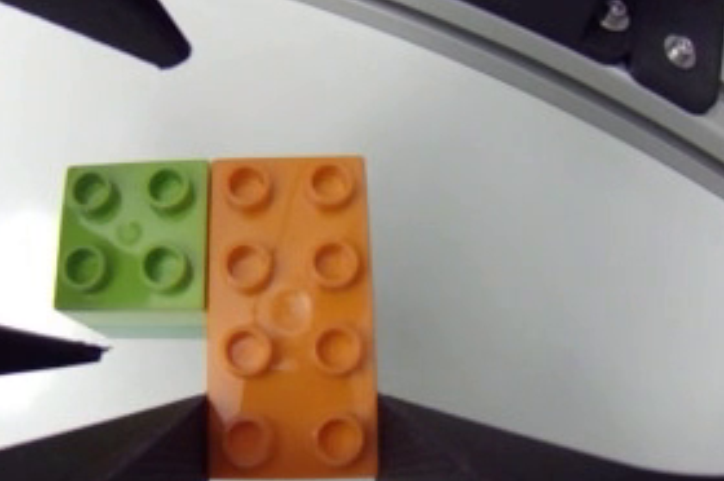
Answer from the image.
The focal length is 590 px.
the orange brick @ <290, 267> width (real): 31 mm
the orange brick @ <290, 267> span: 63 mm
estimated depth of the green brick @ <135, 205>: 120 mm
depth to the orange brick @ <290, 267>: 115 mm
